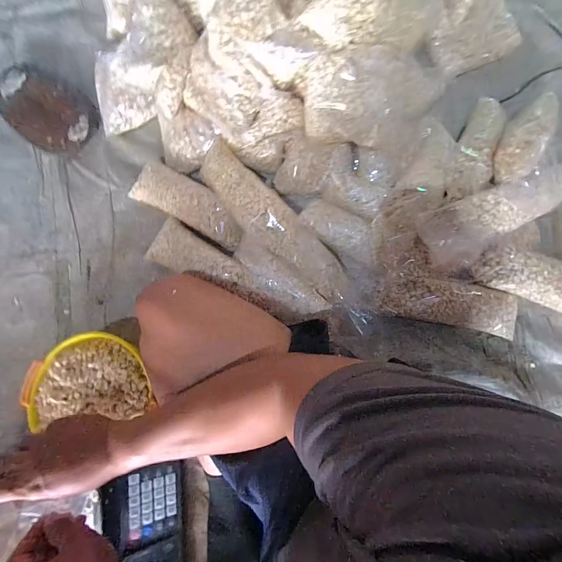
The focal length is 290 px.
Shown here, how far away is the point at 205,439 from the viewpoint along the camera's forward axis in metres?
0.340

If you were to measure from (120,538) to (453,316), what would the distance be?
2.090ft

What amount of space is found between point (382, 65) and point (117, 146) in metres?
0.511

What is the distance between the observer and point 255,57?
1.529 ft

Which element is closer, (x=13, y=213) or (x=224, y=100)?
(x=224, y=100)

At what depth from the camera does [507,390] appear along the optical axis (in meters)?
0.500

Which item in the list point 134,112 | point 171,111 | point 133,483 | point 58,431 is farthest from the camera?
point 134,112

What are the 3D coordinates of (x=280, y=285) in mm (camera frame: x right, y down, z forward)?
(-1, 9, 510)

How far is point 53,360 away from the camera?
478mm

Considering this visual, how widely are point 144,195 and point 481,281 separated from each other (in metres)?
0.623

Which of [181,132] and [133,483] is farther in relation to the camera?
[181,132]

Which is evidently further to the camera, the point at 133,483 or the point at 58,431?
the point at 133,483

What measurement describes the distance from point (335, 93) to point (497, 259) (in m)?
0.384

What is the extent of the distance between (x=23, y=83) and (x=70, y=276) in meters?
0.405

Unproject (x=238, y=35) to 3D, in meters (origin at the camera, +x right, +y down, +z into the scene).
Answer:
(-0.067, -0.383, 0.455)

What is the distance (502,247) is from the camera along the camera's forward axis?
483 millimetres

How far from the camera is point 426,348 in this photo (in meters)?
0.523

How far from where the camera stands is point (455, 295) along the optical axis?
1.610 ft

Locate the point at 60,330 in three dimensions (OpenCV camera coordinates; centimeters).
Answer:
(-42.8, 9.6, 56.4)

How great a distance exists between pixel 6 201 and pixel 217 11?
1.776ft

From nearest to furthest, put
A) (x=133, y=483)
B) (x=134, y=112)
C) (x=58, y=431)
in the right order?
(x=58, y=431)
(x=133, y=483)
(x=134, y=112)

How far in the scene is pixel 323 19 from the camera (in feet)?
1.436

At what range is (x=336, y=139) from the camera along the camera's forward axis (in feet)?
1.696
